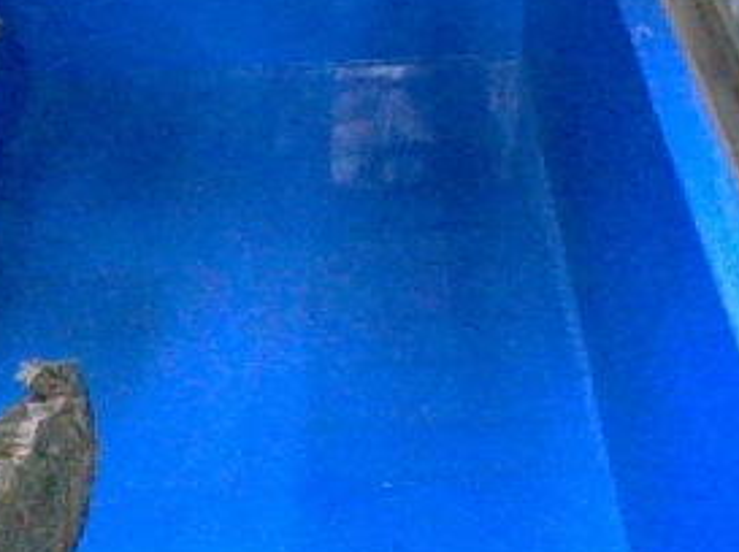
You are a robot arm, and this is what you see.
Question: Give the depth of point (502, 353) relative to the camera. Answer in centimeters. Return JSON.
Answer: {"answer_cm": 52.4}

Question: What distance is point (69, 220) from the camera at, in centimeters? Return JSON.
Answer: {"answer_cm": 61.5}

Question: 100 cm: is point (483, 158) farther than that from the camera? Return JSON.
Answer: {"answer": false}

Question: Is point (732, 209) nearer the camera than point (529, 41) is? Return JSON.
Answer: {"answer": true}

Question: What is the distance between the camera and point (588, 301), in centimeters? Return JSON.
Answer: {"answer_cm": 50.3}

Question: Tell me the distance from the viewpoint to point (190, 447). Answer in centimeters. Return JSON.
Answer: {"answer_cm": 49.4}

